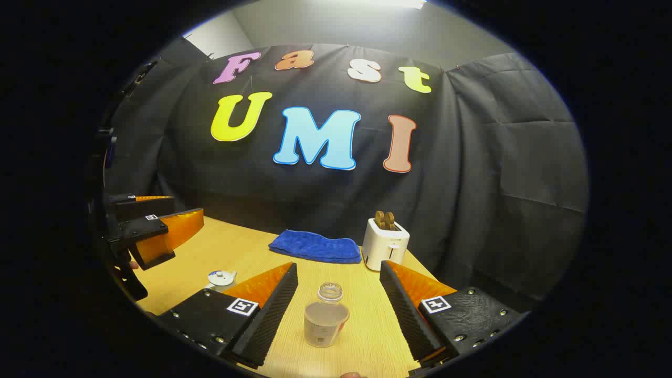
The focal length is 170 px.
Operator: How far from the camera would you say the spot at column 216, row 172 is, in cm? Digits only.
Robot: 62.4
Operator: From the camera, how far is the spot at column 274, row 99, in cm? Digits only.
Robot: 62.2
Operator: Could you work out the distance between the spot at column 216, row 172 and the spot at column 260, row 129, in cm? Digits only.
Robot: 30.6
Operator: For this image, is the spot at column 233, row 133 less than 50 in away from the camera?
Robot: Yes.
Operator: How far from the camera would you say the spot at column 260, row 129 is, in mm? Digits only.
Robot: 625
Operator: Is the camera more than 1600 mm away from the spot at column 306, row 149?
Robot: No.
